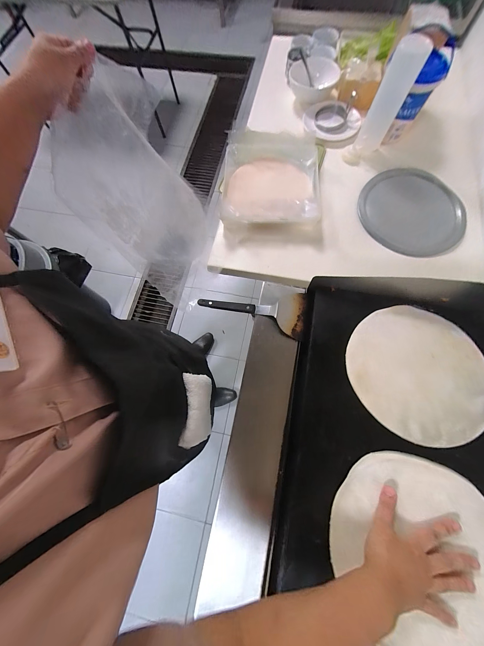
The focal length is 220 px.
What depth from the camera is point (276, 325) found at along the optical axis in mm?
475

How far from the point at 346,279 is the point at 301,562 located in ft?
1.567

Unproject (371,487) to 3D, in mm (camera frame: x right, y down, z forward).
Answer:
(210, 268, 361)

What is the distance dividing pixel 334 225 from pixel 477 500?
2.275ft

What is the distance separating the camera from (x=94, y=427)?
0.188m

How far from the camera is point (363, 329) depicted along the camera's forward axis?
1.457ft

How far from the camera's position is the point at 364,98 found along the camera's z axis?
75.9 cm

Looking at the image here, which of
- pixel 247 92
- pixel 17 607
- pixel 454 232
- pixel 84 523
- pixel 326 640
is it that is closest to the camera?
pixel 17 607

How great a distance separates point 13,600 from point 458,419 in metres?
0.566

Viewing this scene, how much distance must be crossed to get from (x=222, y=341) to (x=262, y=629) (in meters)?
1.170

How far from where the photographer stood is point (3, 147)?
30.2 cm

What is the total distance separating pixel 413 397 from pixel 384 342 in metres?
0.107

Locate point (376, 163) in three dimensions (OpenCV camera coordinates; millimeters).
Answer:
(466, -551, 769)

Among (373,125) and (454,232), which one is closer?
(454,232)

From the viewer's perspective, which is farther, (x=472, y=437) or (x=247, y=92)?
(x=247, y=92)

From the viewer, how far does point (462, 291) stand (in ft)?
1.326

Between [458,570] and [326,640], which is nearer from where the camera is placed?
[326,640]

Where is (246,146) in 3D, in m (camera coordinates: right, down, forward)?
(0.014, -0.598, 0.753)

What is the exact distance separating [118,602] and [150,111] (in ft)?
9.593

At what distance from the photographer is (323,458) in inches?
14.74

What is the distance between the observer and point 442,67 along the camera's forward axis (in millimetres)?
641

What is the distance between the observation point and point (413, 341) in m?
0.436

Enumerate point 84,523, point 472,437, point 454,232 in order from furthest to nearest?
point 454,232, point 472,437, point 84,523
